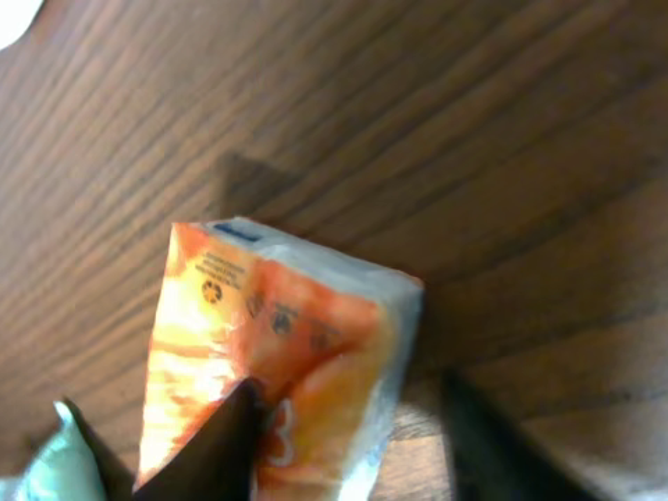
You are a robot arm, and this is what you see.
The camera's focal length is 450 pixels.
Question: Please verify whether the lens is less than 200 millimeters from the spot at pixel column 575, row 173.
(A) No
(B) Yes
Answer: B

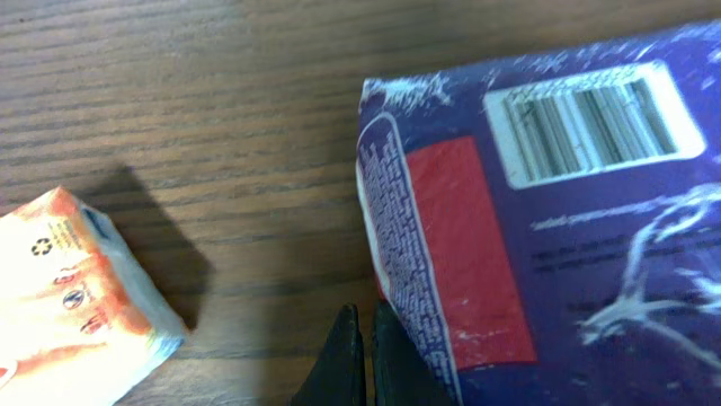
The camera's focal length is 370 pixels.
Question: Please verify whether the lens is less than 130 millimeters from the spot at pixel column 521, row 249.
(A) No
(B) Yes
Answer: B

